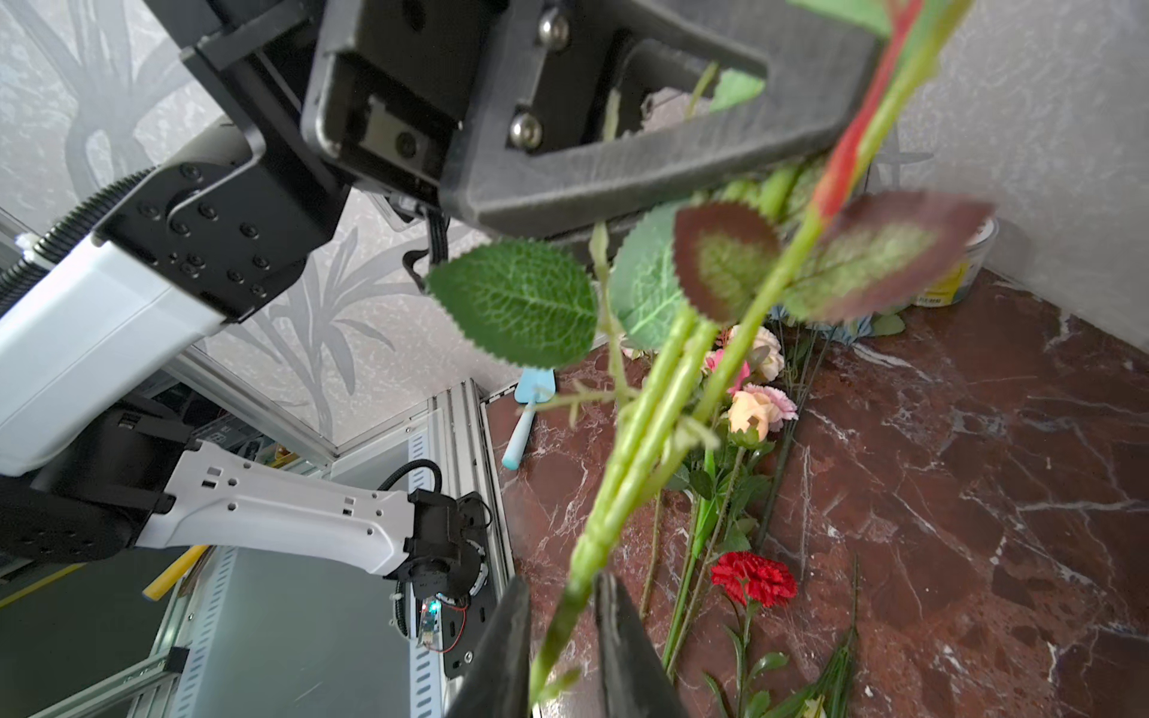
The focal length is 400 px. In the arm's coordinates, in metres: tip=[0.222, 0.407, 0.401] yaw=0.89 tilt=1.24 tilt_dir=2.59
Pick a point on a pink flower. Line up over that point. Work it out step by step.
Pink flower: pixel (763, 407)
Where the gripper would land: (563, 592)
Offset right in the picture ≈ 0.118 m
Offset up in the picture ≈ 0.232 m
Picture right, in the arm's axes = (cos(yaw), sin(yaw)) = (cos(0.89), sin(0.89)) = (0.629, 0.777)
Picture up, in the arm's axes = (-sin(yaw), cos(yaw)) = (-0.777, 0.629)
Move = offset right × picture right + offset up × picture up = 0.118 × (0.629, 0.777) + 0.232 × (-0.777, 0.629) = (-0.106, 0.238) m
Target = tip + move = (0.222, 0.407) + (-0.106, 0.238) = (0.116, 0.645) m
Distance to move = √((-0.106)² + 0.238²) = 0.261 m
Lined up already (within 0.02 m)? 0.261 ≥ 0.02, so no
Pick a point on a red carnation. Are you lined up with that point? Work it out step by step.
Red carnation: pixel (748, 574)
Where the gripper would land: (563, 592)
Offset right in the picture ≈ 0.061 m
Offset up in the picture ≈ 0.096 m
Picture right, in the arm's axes = (cos(yaw), sin(yaw)) = (cos(0.89), sin(0.89)) = (0.629, 0.777)
Picture up, in the arm's axes = (-sin(yaw), cos(yaw)) = (-0.777, 0.629)
Move = offset right × picture right + offset up × picture up = 0.061 × (0.629, 0.777) + 0.096 × (-0.777, 0.629) = (-0.036, 0.108) m
Target = tip + move = (0.222, 0.407) + (-0.036, 0.108) = (0.186, 0.515) m
Distance to move = √((-0.036)² + 0.108²) = 0.114 m
Lined up (within 0.02 m)? 0.114 ≥ 0.02, so no
